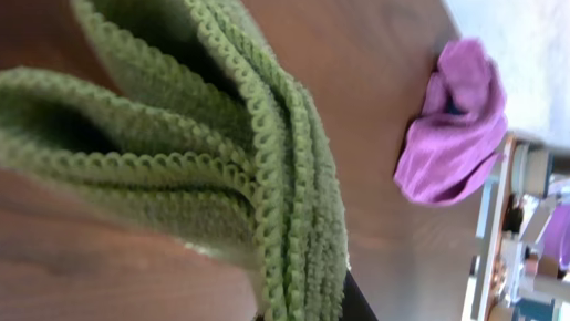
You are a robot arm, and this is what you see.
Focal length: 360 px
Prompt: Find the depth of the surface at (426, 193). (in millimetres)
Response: Maybe 475 mm.

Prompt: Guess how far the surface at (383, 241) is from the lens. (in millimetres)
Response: Somewhere near 422 mm.

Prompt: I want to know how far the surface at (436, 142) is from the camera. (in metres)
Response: About 0.433 m.

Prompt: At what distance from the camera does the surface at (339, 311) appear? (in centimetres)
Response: 6.6 cm from the camera.

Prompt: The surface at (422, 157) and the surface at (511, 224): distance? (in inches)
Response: Approximately 40.0 in.

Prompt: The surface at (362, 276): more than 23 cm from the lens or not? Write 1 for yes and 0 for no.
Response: 1

